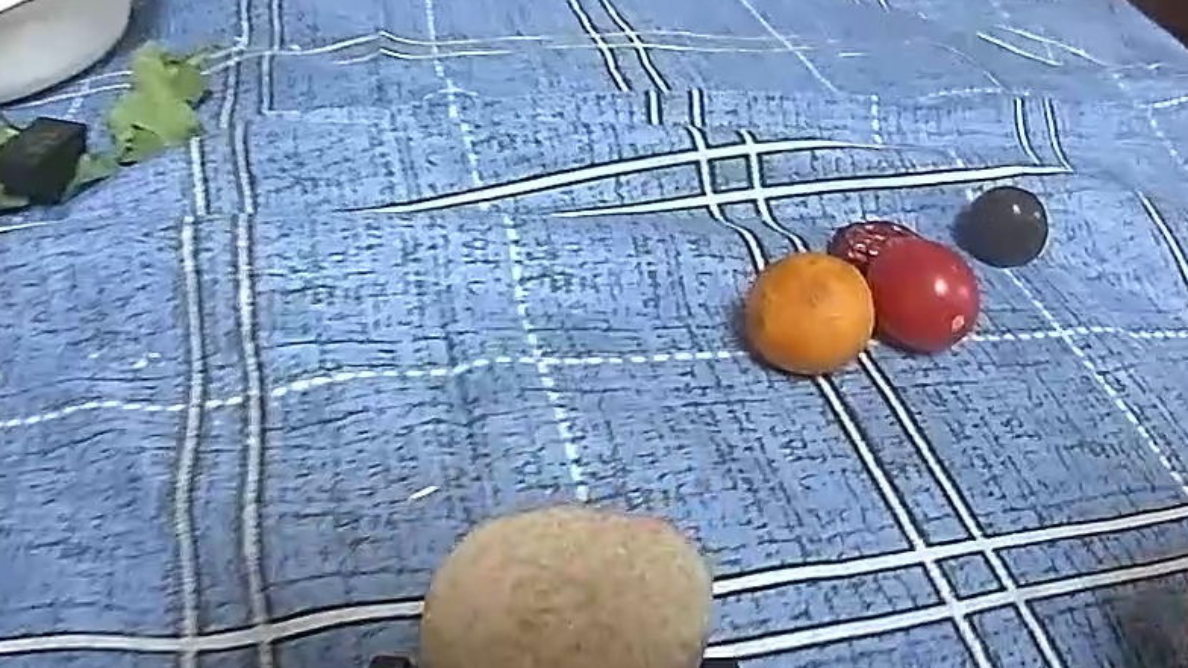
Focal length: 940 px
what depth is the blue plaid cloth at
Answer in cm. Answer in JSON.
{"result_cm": 21}

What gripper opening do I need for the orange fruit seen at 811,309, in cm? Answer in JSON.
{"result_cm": 3}

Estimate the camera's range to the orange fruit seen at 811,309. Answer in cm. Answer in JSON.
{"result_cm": 22}

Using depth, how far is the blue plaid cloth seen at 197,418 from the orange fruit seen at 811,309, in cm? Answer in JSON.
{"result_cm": 15}

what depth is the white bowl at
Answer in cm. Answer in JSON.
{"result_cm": 29}

